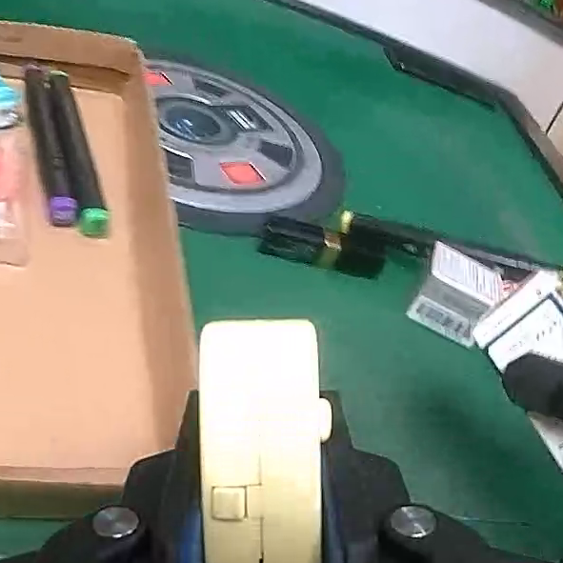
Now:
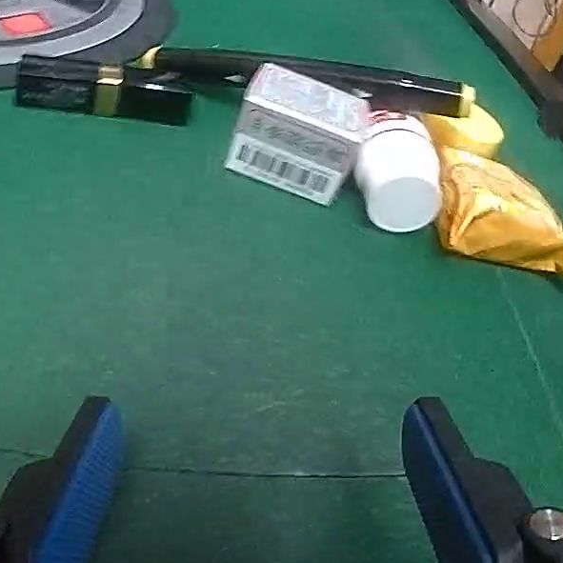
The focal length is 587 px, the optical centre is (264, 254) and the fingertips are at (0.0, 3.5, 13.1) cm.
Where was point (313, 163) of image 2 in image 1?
[465, 319]
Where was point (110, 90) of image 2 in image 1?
[332, 251]
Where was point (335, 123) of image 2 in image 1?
[484, 294]
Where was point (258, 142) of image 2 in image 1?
[433, 302]
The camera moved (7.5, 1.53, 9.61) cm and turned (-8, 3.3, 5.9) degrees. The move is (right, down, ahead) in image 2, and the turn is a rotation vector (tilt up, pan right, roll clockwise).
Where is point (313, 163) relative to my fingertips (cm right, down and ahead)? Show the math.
Match in image 1: (465, 319)
Lens distortion: too large to triangulate
Estimated depth ≈ 21.3 cm
Right of the camera = (x − centre x) × depth ÷ focal length = (313 − 264) × 21.3 ÷ 587 = 1.8 cm
Down from the camera = (y − centre y) × depth ÷ focal length = (163 − 254) × 21.3 ÷ 587 = -3.3 cm
Offset = (right, down, depth) − fingertips = (1.8, -3.3, 21.3) − (0.0, 3.5, 13.1) = (1.8, -6.8, 8.2) cm
Between the fingers? no
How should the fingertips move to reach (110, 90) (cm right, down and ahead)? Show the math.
Match in image 1: (332, 251)
Lens distortion: large, but it mostly cancels out here
Without the rotation = (332, 251) rotated by (8, -3.3, -5.9) degrees = (294, 163)
Disparity in x = 294 − 110 = 184 px
Pixels from centre = 294 − 264 = 30 px
Depth = (focal length × move right − pixels from centre × move ahead) ÷ disparity = (587 × 7.5 − 30 × 9.61) ÷ 184 = (4402.5 − 288.3) ÷ 184 = 4114.2 ÷ 184 = 22.4 cm
Right of the camera ≈ -6.2 cm
Down from the camera ≈ -6.6 cm
Offset = (right, down, depth) − fingertips = (-6.2, -6.6, 22.4) − (0.0, 3.5, 13.1) = (-6.2, -10.1, 9.3) cm
Between the fingers? no
